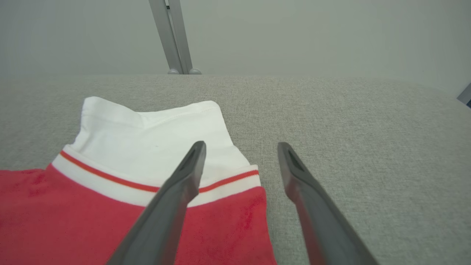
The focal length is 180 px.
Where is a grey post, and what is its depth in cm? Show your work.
Position in the image: (170, 38)
Edges: (160, 40), (186, 34)
Size in pixels = sqrt((186 - 160)^2 + (40 - 34)^2) = 27 px
Physical size: about 7.8 cm
Distance from the camera = focal length * physical size / size in pixels = 180 * 7.8 / 27 = 52.0 cm
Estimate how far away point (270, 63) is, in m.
0.544
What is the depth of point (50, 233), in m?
0.106
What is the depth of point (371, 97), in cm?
23.2
